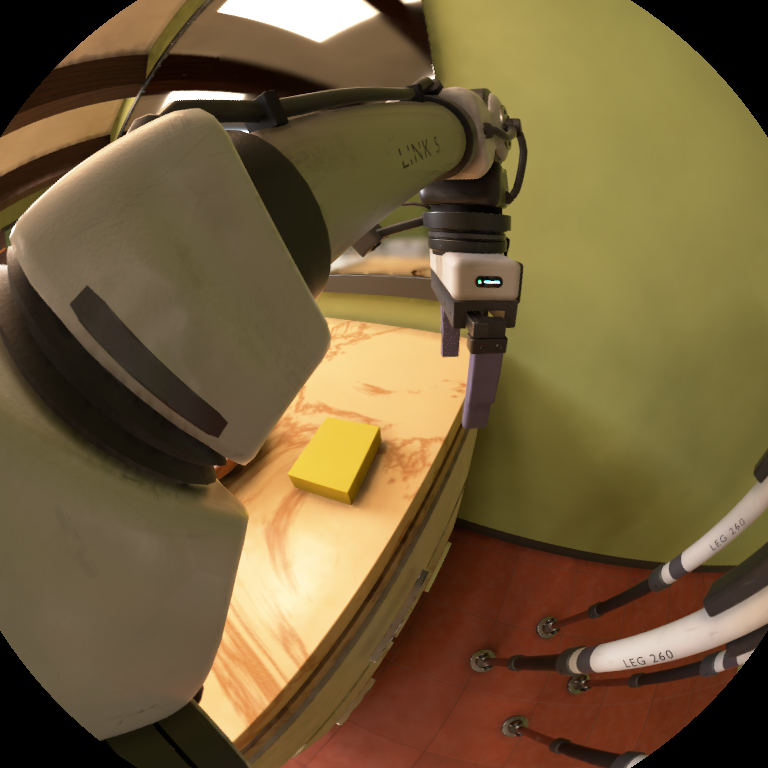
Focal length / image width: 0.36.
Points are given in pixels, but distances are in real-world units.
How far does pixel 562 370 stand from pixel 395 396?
39.4cm

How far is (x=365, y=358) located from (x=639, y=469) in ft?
2.697

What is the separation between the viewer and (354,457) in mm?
317

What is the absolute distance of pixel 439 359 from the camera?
1.787ft

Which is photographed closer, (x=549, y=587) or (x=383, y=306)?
(x=383, y=306)

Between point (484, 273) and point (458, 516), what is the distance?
1.110 m

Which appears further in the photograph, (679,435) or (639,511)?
(639,511)

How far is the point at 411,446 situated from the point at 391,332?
1.223 feet

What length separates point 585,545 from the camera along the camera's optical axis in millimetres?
764

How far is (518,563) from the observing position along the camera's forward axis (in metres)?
0.890

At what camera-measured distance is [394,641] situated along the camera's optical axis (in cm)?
69.3

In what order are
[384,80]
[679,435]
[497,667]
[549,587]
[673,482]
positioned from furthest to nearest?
[549,587] > [497,667] > [673,482] > [679,435] > [384,80]

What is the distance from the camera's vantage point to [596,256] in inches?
14.65

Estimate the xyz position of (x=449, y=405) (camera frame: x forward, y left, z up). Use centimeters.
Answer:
(42.5, -10.3, -3.4)

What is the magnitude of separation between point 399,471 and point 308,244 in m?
0.316

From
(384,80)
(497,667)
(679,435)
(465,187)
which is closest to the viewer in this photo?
(465,187)

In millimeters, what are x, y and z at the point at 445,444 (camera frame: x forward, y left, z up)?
(377, -87, -86)

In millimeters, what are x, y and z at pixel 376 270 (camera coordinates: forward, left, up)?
(616, 18, 269)

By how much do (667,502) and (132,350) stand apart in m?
1.126

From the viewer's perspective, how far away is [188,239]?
0.95 inches

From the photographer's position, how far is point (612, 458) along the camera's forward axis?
1.817ft

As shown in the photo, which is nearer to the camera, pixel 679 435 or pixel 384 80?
pixel 384 80

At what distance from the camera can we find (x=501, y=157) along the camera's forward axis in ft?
0.442
